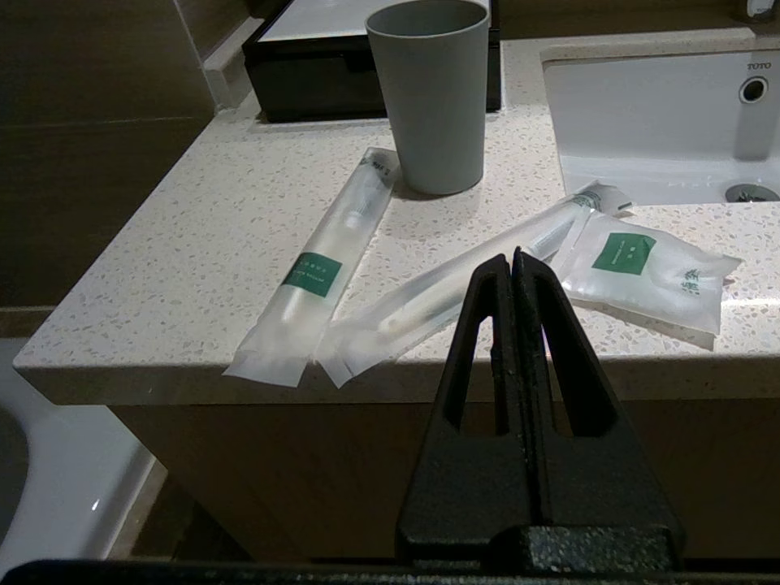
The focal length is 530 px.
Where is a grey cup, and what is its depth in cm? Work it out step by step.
Location: (432, 90)
Edge pixels: (383, 98), (486, 98)
Size in pixels = 486 − 383 = 103 px
Real size ≈ 6.5 cm
Depth = focal length × real size ÷ size in pixels = 530 × 6.5 ÷ 103 = 33.4 cm
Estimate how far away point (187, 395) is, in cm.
29.6
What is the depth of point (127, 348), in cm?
29.0
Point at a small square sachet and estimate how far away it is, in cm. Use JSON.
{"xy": [646, 272], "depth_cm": 27.6}
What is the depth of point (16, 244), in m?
0.631
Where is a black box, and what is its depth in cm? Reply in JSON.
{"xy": [313, 65], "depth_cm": 43.4}
